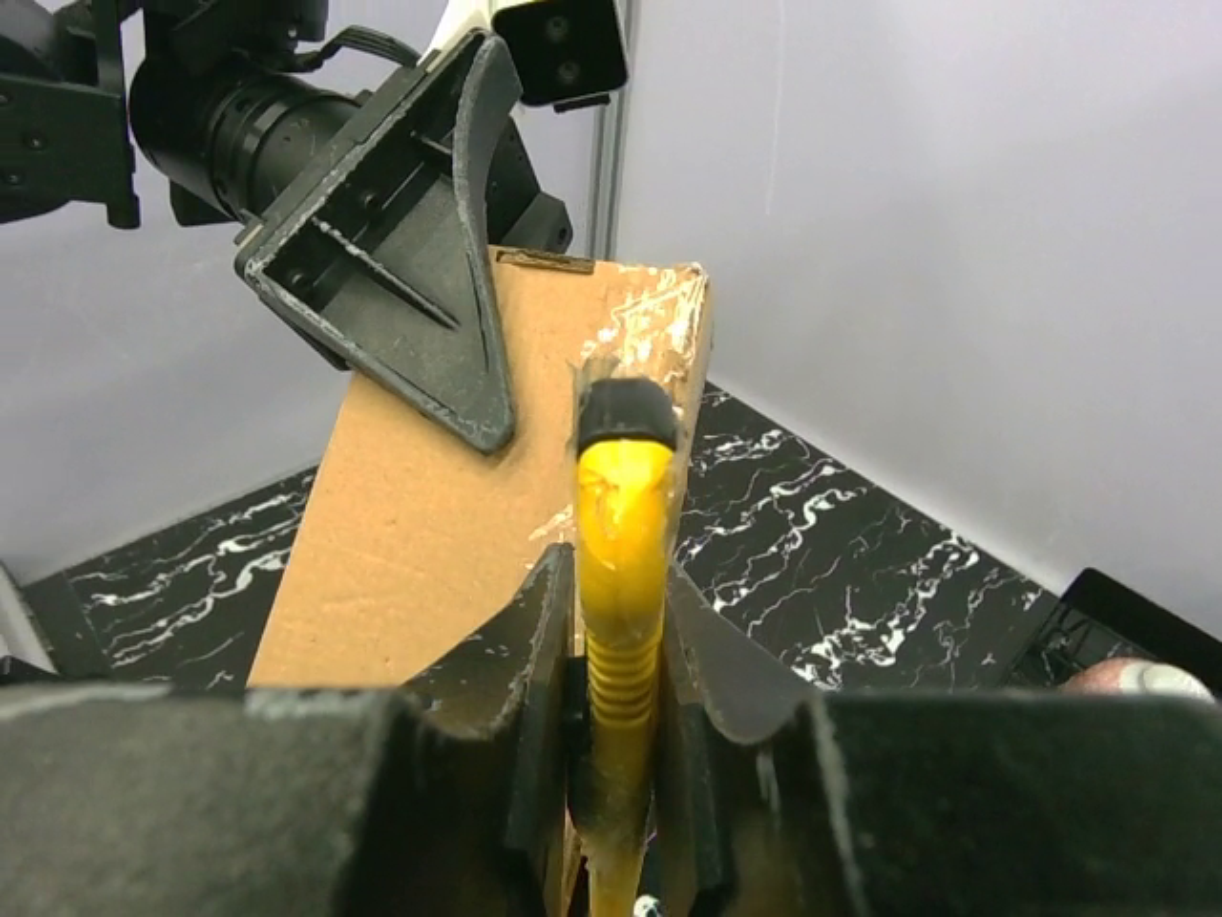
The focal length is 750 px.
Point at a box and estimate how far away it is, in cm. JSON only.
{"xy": [422, 535], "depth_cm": 19.6}
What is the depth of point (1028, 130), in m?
0.60
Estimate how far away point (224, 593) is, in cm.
64.9
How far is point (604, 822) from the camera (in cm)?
10.4
